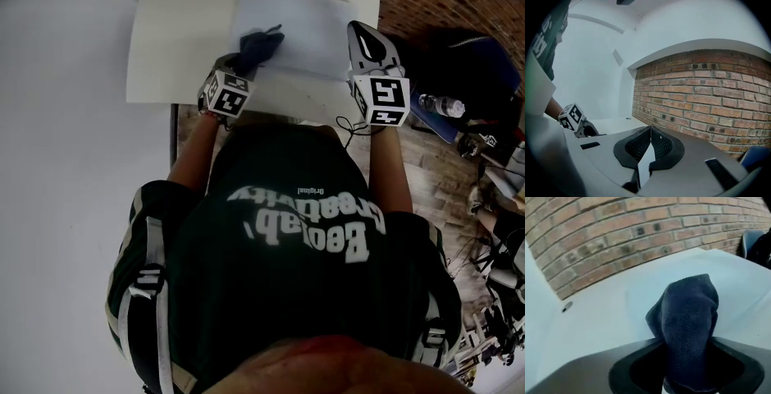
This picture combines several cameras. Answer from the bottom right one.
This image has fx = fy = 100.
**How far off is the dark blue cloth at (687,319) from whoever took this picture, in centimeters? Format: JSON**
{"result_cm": 8.4}

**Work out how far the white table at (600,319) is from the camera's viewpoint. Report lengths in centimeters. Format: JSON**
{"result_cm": 30.6}

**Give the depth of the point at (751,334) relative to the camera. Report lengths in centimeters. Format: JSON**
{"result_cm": 11.7}

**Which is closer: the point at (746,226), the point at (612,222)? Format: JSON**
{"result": "point at (612,222)"}

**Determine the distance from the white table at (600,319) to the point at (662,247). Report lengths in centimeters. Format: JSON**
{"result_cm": 40.5}

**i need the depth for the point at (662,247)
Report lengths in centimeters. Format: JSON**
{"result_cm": 47.8}

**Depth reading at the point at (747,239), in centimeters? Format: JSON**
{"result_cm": 47.0}

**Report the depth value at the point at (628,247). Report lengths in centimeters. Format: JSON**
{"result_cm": 45.0}

